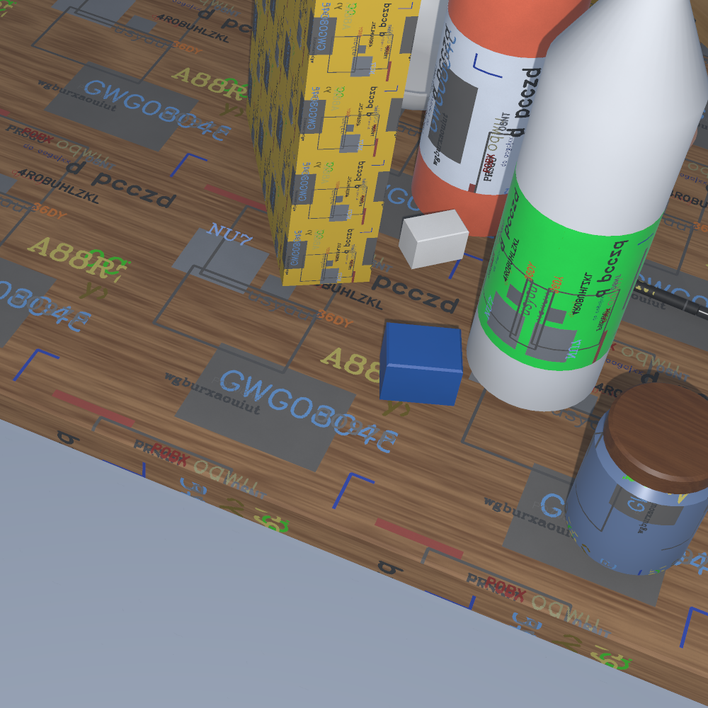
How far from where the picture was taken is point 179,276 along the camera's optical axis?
910mm

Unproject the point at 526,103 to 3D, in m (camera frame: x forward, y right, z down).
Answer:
(0.883, 0.111, -0.161)

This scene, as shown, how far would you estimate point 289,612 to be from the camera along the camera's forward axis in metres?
1.65

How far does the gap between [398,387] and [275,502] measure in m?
0.11

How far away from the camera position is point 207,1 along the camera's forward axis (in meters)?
1.11

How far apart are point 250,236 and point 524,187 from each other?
24.2 cm

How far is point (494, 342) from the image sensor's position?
0.85 m

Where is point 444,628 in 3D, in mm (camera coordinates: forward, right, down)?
(1663, 110, 332)

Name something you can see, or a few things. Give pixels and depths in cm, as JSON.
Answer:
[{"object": "block", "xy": [433, 238], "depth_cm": 92.4}]

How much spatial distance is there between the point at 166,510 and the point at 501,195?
0.91 m

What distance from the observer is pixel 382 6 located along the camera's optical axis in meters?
0.76

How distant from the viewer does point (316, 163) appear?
83.7 centimetres

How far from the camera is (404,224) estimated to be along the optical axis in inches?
36.78

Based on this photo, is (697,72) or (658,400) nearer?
(697,72)

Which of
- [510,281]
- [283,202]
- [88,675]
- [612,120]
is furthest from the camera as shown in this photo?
[88,675]

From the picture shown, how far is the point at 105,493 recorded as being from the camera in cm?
173.3

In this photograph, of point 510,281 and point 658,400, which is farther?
point 510,281

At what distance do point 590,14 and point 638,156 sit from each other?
76mm
